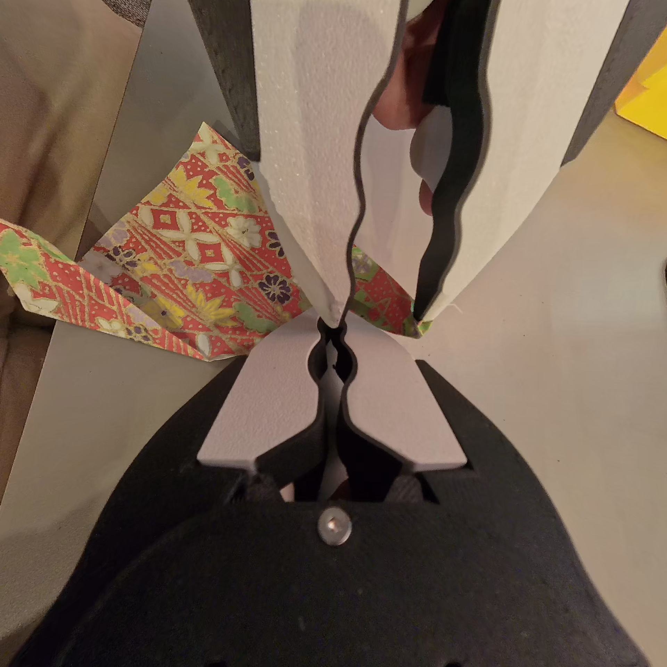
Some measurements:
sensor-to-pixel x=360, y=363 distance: 9.1 cm.
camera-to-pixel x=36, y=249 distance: 9.7 cm.
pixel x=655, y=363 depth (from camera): 21.6 cm.
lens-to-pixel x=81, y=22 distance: 15.7 cm.
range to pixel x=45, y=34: 14.6 cm.
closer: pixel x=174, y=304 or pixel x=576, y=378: Pixel x=174, y=304.
